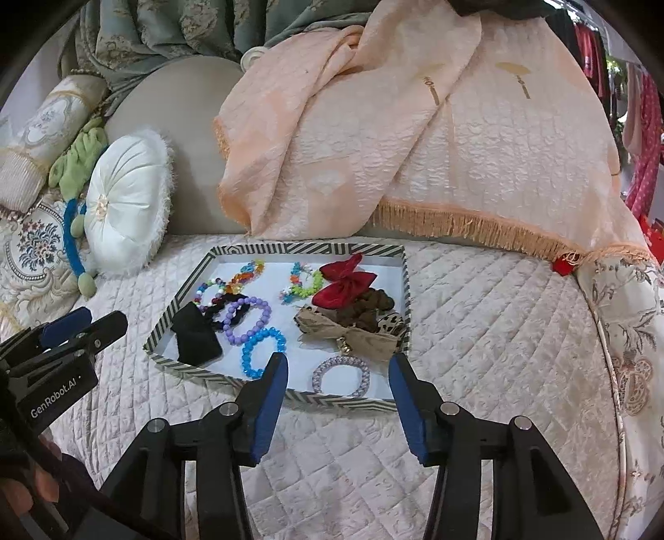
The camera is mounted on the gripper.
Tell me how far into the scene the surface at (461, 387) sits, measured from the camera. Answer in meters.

Approximately 0.231 meters.

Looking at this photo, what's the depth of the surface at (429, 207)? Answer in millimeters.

Looks like 356 millimeters.

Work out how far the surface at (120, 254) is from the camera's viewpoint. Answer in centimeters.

The surface at (120, 254) sits about 43.1 centimeters away.

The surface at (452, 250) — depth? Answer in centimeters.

Roughly 39.2 centimeters from the viewpoint.

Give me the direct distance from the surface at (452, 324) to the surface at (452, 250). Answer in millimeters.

It's about 161 millimeters.

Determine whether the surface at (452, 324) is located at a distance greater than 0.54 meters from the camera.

No.

